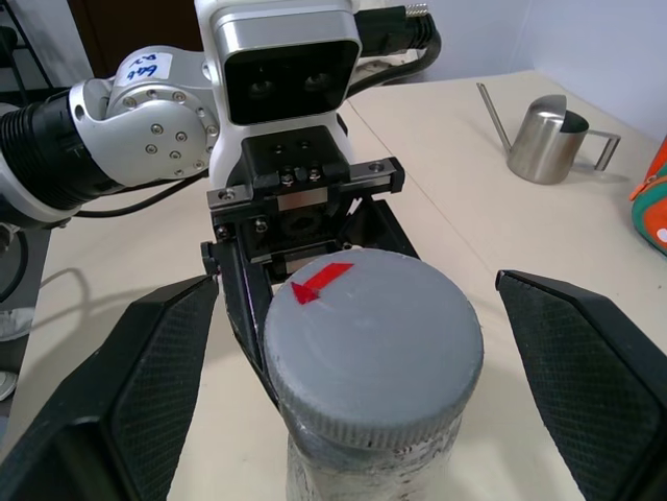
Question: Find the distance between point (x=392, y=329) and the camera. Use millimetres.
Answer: 87 millimetres from the camera.

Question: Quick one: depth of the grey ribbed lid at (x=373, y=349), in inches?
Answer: It's roughly 3.3 inches from the lens.

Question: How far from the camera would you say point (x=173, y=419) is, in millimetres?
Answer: Roughly 75 millimetres from the viewpoint.

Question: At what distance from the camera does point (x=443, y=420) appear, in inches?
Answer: 3.0 inches from the camera.

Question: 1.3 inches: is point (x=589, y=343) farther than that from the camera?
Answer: Yep

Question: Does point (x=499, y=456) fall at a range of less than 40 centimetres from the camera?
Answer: Yep

